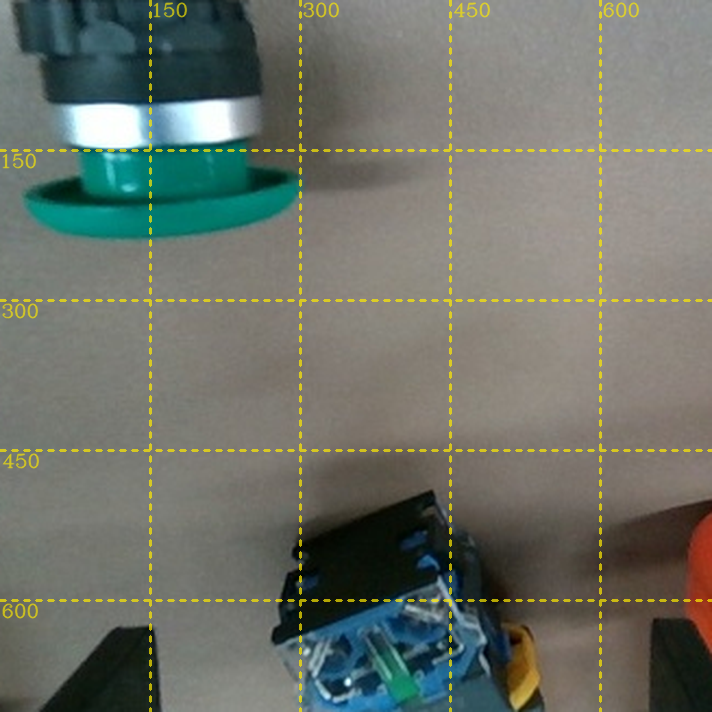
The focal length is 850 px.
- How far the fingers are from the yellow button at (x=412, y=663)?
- Roughly 1.1 cm.
